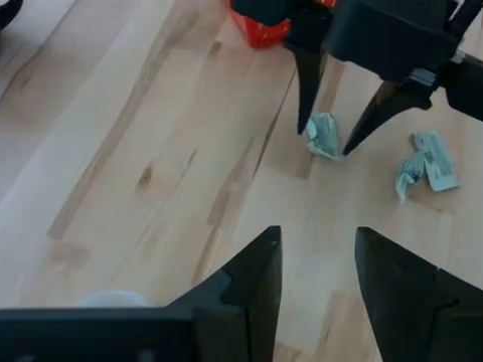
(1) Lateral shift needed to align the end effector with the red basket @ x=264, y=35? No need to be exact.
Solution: left by 4 cm
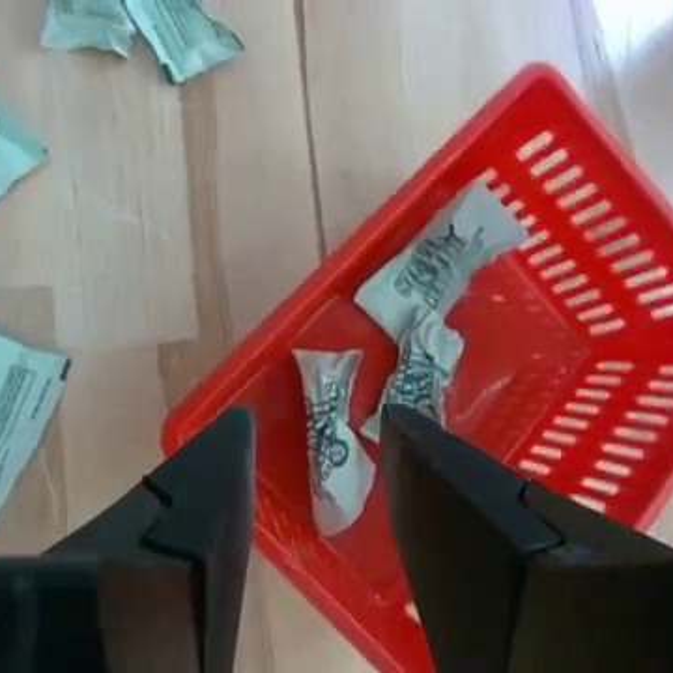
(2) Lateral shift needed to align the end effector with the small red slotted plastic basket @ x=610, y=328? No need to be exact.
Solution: right by 11 cm
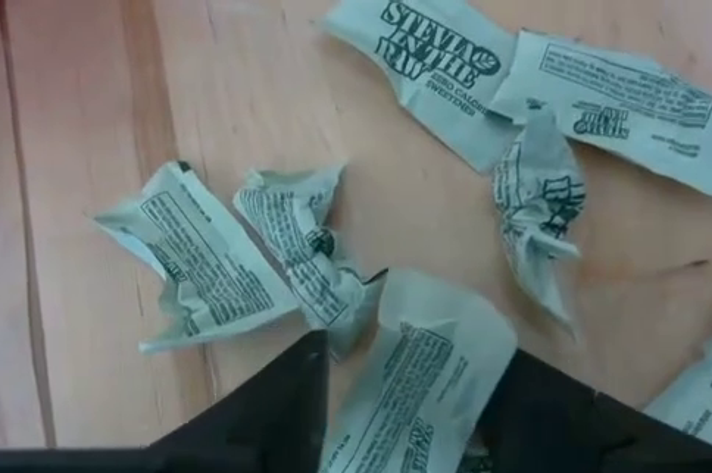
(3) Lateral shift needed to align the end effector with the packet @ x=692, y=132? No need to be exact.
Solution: right by 7 cm
